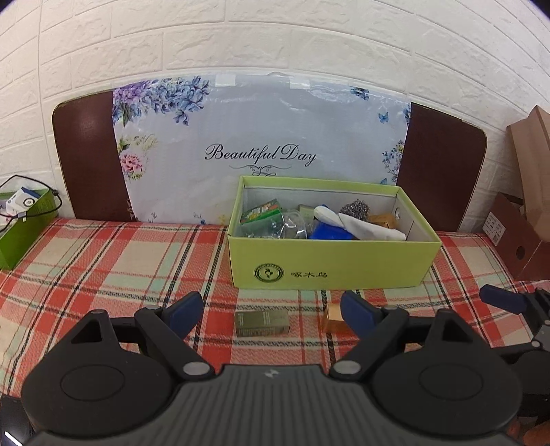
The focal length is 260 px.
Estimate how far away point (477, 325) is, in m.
0.278
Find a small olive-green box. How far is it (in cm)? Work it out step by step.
Pixel: (262, 323)
Edge pixels: (234, 323), (289, 321)
Size in pixels = sqrt((289 - 234)^2 + (323 - 321)^2) = 55 px
Actual size ≈ 6.1 cm
Depth = focal length * actual size / size in pixels = 260 * 6.1 / 55 = 28.8 cm
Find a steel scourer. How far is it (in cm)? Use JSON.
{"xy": [356, 208], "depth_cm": 35.6}
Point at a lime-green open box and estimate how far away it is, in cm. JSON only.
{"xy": [330, 264], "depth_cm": 30.5}
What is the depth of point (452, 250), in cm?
40.5
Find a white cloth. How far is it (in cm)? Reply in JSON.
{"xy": [364, 226], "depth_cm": 32.1}
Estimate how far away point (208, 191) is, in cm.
42.3
